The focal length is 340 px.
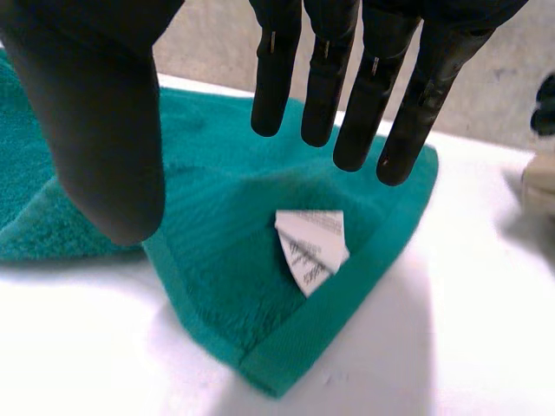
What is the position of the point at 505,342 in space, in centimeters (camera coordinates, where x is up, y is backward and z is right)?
(-6.8, -16.8, 11.4)

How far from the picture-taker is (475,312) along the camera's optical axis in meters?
0.184

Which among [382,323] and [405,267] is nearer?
[382,323]

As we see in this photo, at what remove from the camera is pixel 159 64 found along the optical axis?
743 mm

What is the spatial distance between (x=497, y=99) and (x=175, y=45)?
1.994ft

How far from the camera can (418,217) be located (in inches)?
10.56

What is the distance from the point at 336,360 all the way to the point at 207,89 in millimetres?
634

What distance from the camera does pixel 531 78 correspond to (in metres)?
0.506

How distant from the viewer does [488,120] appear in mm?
546

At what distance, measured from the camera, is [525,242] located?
0.880ft

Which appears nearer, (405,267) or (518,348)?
(518,348)

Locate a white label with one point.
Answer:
(311, 245)

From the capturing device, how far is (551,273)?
0.762 feet

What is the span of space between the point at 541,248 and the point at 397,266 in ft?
0.470

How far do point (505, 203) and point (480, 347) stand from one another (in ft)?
0.756

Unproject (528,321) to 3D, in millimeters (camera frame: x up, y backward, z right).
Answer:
(-64, -185, 139)

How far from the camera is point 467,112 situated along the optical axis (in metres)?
0.553

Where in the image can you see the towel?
(226, 251)
